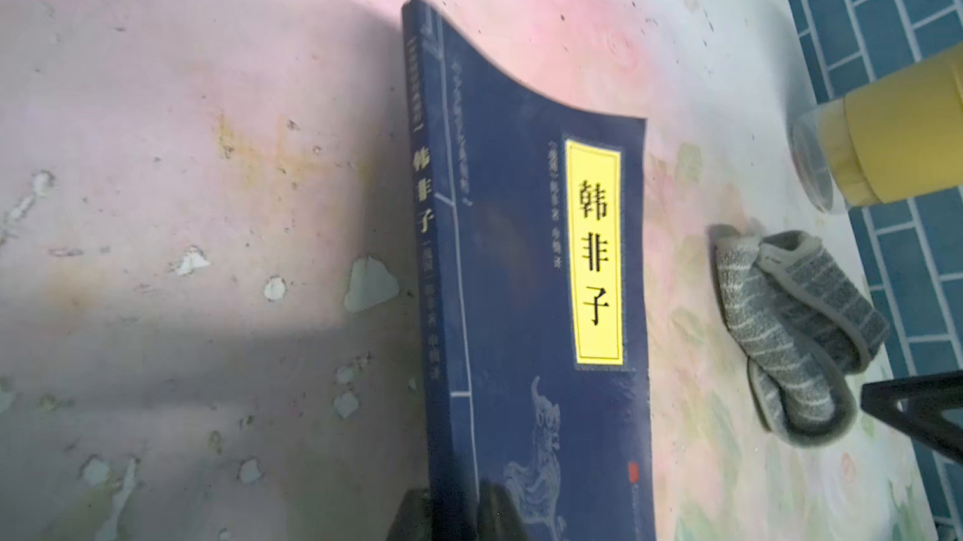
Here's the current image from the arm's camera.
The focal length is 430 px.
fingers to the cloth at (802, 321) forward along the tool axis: 17.2cm.
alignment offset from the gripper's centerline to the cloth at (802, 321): Right: 23.2cm; down: 8.2cm.
